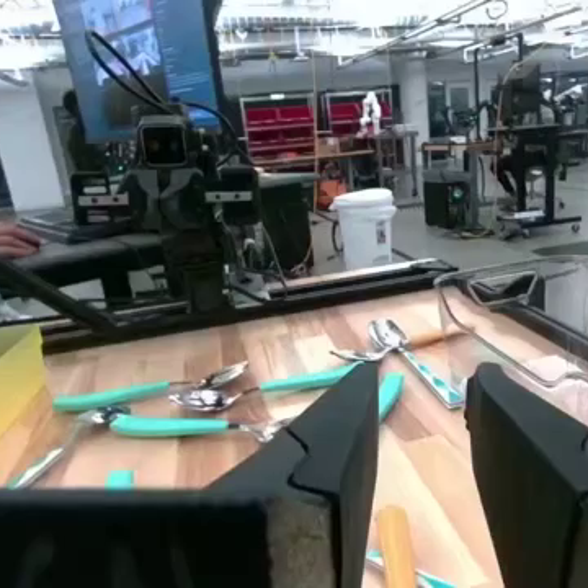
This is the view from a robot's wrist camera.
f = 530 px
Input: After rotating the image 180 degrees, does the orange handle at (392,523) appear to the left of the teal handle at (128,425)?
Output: Yes
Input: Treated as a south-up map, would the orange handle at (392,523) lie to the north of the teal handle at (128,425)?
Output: Yes
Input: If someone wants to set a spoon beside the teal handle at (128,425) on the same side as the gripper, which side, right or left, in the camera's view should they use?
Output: Right
